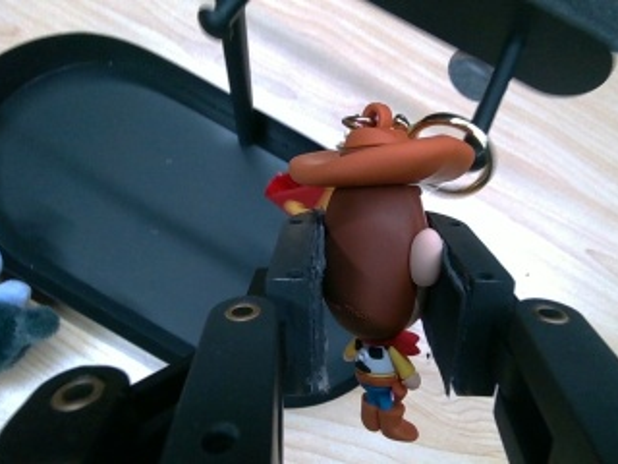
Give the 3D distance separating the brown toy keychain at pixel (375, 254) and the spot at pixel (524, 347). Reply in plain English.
From the brown toy keychain at pixel (375, 254) to the spot at pixel (524, 347) it is 0.035 m.
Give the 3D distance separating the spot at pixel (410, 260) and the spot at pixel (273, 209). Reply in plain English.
From the spot at pixel (410, 260) to the spot at pixel (273, 209) it is 0.198 m.
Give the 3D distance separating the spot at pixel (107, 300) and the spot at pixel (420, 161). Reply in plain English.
From the spot at pixel (107, 300) to the spot at pixel (420, 161) it is 0.239 m.
